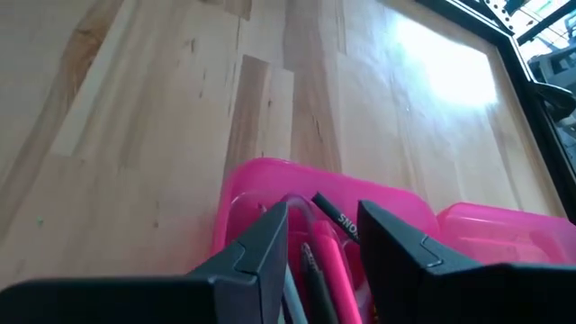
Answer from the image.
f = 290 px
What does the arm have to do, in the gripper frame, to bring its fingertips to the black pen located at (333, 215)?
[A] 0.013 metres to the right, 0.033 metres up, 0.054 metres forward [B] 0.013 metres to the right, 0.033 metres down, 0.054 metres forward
B
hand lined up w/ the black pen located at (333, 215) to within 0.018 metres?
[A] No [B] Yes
A
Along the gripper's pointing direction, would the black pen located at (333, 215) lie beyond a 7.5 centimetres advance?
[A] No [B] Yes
A
